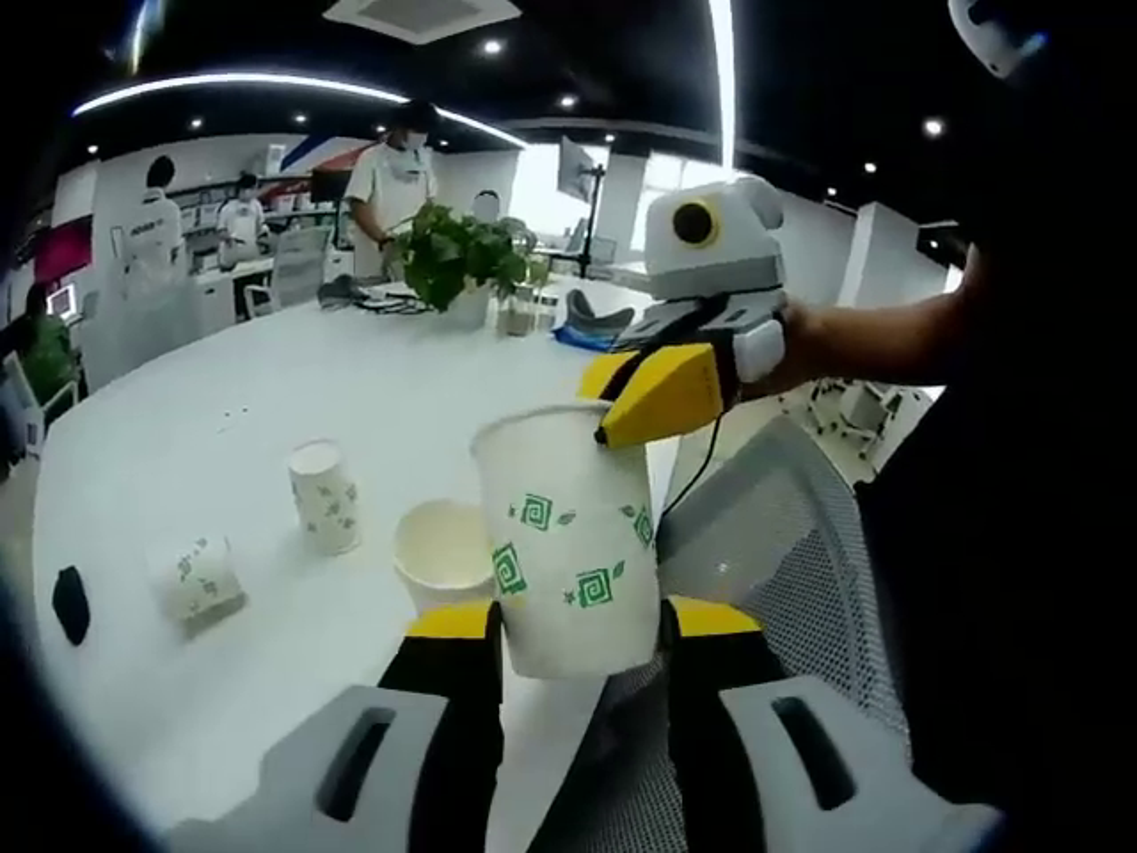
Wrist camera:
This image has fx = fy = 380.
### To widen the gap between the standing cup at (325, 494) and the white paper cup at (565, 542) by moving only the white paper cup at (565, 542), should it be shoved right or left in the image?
right

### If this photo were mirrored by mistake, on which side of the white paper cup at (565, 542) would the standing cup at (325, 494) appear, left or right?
right

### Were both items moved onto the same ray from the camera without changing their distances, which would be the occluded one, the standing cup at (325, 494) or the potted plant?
the potted plant

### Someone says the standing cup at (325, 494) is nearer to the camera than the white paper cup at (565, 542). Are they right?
no

